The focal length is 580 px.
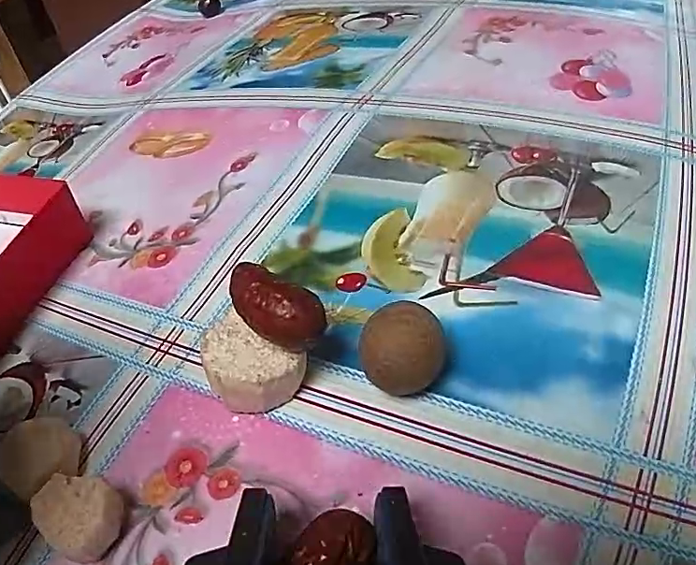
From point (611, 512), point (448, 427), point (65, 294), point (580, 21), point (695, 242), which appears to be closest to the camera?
point (611, 512)

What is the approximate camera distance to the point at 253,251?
202 millimetres

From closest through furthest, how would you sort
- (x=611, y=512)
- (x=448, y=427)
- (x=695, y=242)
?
(x=611, y=512) → (x=448, y=427) → (x=695, y=242)

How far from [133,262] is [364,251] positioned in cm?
9.1

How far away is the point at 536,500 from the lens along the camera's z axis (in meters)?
0.120

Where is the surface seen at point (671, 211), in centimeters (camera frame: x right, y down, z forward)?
(11.2, -2.7, 17.7)

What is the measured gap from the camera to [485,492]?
4.89 inches

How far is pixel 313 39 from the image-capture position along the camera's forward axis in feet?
1.117

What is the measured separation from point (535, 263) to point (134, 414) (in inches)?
5.13

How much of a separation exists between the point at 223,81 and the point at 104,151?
0.079m

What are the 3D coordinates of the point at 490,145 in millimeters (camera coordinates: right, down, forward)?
(56, -55, 219)

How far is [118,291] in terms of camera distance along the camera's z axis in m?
0.203

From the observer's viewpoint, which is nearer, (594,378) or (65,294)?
(594,378)

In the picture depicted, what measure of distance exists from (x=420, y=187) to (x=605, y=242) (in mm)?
70

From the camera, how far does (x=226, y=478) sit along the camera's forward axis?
139 mm

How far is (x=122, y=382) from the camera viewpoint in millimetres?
170

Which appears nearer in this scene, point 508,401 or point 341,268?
point 508,401

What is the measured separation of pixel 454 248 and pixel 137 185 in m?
0.155

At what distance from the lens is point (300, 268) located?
19.0cm

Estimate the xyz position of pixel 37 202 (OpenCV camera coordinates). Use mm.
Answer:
(-136, -39, 228)

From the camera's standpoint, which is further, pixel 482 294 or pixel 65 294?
pixel 65 294

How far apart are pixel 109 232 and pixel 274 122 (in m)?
0.092

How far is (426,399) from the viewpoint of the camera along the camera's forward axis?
14.5cm
